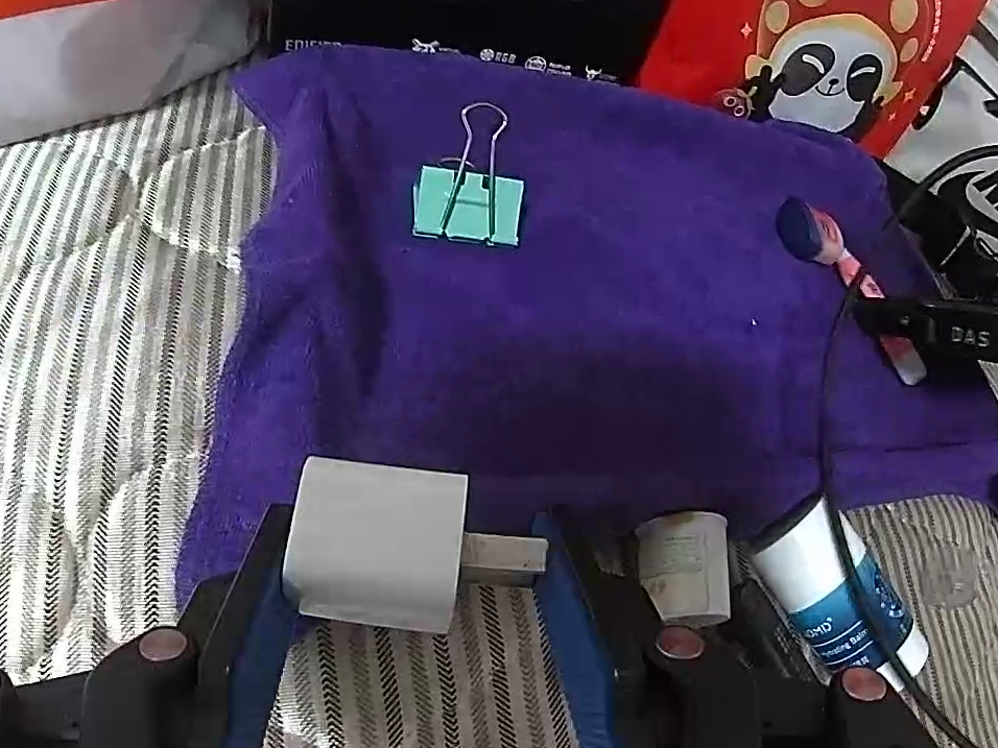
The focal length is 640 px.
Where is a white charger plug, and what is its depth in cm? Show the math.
Pixel: (378, 543)
Edge pixels: (406, 629), (426, 470)
Size in pixels = sqrt((426 - 406)**2 + (629 - 470)**2) = 160 px
True size ~ 2.7 cm
Distance from the camera = focal length * true size / size in pixels = 640 * 2.7 / 160 = 10.8 cm
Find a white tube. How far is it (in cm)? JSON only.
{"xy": [842, 595], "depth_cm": 16.1}
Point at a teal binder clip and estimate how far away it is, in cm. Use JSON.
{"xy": [469, 203], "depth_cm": 24.3}
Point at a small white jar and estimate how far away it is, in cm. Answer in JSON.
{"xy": [686, 563], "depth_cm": 16.5}
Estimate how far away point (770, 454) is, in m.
0.22
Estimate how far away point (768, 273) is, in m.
0.28
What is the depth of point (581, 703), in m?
0.08
